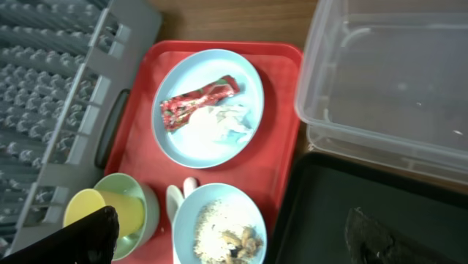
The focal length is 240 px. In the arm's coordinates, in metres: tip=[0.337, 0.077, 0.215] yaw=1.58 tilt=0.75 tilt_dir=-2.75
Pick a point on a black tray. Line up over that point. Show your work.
Black tray: at (333, 185)
Going straight down, the gripper lands at: (289, 203)
Gap right in the image ≈ 0.052 m
Gap up in the image ≈ 0.020 m
Image right, in the arm's axes = (cos(yaw), sin(yaw)) = (cos(1.58), sin(1.58)) = (-0.009, 1.000)
Image up, in the arm's axes = (-sin(yaw), cos(yaw)) = (-1.000, -0.009)
Move = gap right × image right + gap up × image up = 0.052 × (-0.009, 1.000) + 0.020 × (-1.000, -0.009) = (-0.020, 0.052) m
Target = tip + move = (0.337, 0.077) + (-0.020, 0.052) = (0.317, 0.129) m
Length of the move = √((-0.020)² + 0.052²) = 0.056 m
Lined up already (within 0.02 m)? 0.056 ≥ 0.02, so no
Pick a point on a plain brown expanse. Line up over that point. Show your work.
Plain brown expanse: at (254, 20)
Going straight down, the gripper lands at: (289, 203)
Gap right in the image ≈ -0.042 m
Gap up in the image ≈ 0.276 m
Image right, in the arm's axes = (cos(yaw), sin(yaw)) = (cos(1.58), sin(1.58)) = (-0.009, 1.000)
Image up, in the arm's axes = (-sin(yaw), cos(yaw)) = (-1.000, -0.009)
Move = gap right × image right + gap up × image up = -0.042 × (-0.009, 1.000) + 0.276 × (-1.000, -0.009) = (-0.276, -0.044) m
Target = tip + move = (0.337, 0.077) + (-0.276, -0.044) = (0.061, 0.033) m
Length of the move = √((-0.276)² + (-0.044)²) = 0.279 m
Lined up already (within 0.02 m)? 0.279 ≥ 0.02, so no
